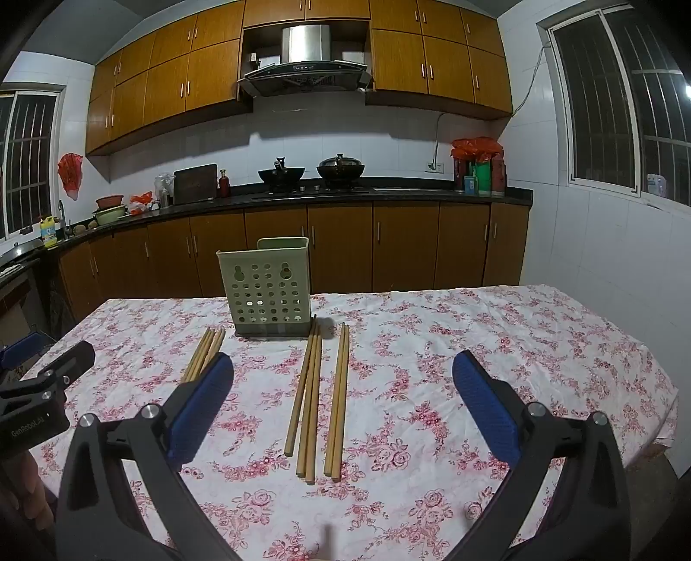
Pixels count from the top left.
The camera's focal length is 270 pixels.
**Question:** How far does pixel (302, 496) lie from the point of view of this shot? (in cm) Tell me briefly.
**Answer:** The z-distance from the camera to pixel (302, 496) is 17.1 cm.

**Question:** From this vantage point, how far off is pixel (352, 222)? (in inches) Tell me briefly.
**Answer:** Looking through the camera, pixel (352, 222) is about 60.3 in away.

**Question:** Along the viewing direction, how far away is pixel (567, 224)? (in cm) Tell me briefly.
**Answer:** Measured from the camera, pixel (567, 224) is 118.5 cm away.

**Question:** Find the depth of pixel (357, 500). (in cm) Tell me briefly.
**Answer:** The distance between the lens and pixel (357, 500) is 16.8 cm.

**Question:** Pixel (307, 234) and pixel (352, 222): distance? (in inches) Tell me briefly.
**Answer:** The 3D distance between pixel (307, 234) and pixel (352, 222) comes to 10.7 in.

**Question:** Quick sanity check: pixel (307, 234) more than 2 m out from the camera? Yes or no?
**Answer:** No.

